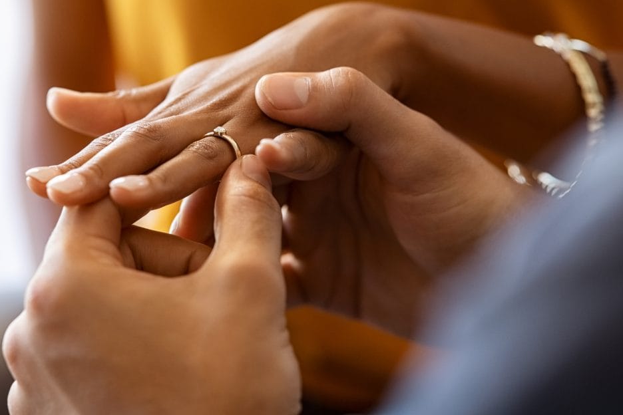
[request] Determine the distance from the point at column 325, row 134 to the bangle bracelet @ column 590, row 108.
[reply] 12.4 centimetres
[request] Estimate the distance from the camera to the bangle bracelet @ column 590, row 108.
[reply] 44.9 centimetres
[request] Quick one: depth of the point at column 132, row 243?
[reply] 35.7 centimetres
